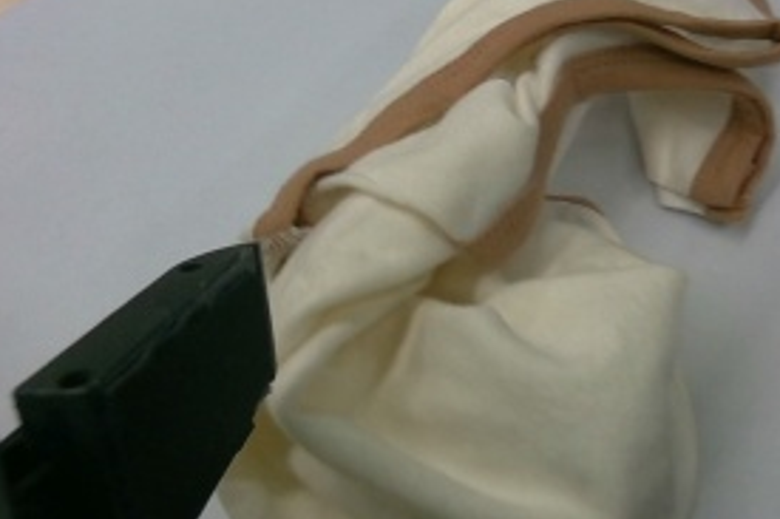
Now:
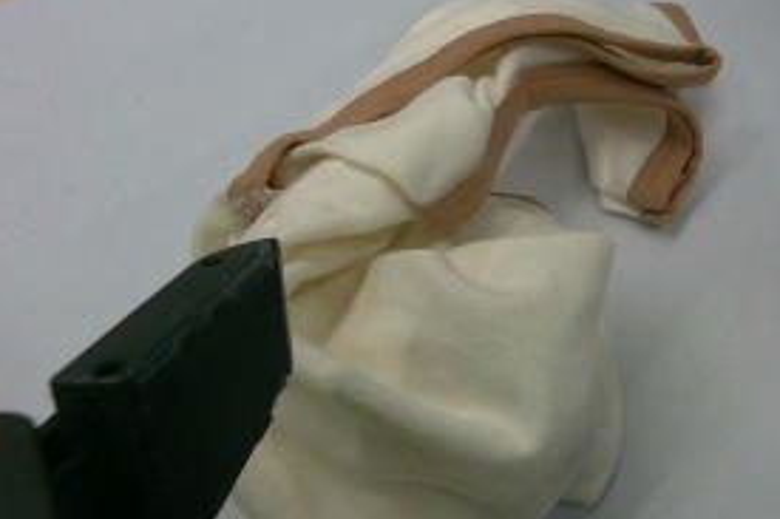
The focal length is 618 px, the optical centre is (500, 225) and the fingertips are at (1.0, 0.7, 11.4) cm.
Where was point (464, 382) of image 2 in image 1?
[526, 463]
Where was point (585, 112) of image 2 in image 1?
[639, 96]
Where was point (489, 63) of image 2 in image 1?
[529, 56]
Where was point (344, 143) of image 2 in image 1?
[373, 175]
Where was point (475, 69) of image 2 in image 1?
[514, 64]
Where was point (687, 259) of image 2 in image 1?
[761, 259]
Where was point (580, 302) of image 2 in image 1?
[652, 361]
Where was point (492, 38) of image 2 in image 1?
[531, 29]
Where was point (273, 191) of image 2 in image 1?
[301, 230]
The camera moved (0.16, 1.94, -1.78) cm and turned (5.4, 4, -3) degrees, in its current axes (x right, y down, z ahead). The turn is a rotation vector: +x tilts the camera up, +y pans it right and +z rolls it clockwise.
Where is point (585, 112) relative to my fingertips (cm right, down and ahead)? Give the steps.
In image 1: (639, 96)
Lens distortion: small
Corrected for the turn = (639, 96) rotated by (-5.4, -4, 3) degrees = (597, 163)
Shift in y = 163 - 112 = 51 px
Pixels from centre = 163 - 225 = -62 px
Depth = (focal length × move down - pixels from centre × move ahead) / shift = (618 × 1.94 - (-62) × (-1.78)) / 51 = (1198.92 - 110.36) / 51 = 1088.56 / 51 = 21.3 cm
Right of the camera = (x - centre x) × depth / focal length = (585 - 500) × 21.3 / 618 = 2.9 cm
Down from the camera = (y - centre y) × depth / focal length = (112 - 225) × 21.3 / 618 = -3.9 cm
From the fingertips = (right, down, depth) - fingertips = (2.9, -3.9, 21.3) - (1.0, 0.7, 11.4) = (1.9, -4.6, 9.9) cm
Between the fingers? no
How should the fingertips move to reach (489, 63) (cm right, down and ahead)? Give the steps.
In image 1: (529, 56)
Lens distortion: small
Corrected for the turn = (529, 56) rotated by (-5.4, -4, 3) degrees = (493, 118)
Shift in y = 118 - 63 = 55 px
Pixels from centre = 118 - 225 = -107 px
Depth = (focal length × move down - pixels from centre × move ahead) / shift = (618 × 1.94 - (-107) × (-1.78)) / 55 = (1198.92 - 190.46) / 55 = 1008.46 / 55 = 18.3 cm
Right of the camera = (x - centre x) × depth / focal length = (489 - 500) × 18.3 / 618 = -0.3 cm
Down from the camera = (y - centre y) × depth / focal length = (63 - 225) × 18.3 / 618 = -4.8 cm
From the fingertips = (right, down, depth) - fingertips = (-0.3, -4.8, 18.3) - (1.0, 0.7, 11.4) = (-1.3, -5.5, 6.9) cm
Between the fingers? no
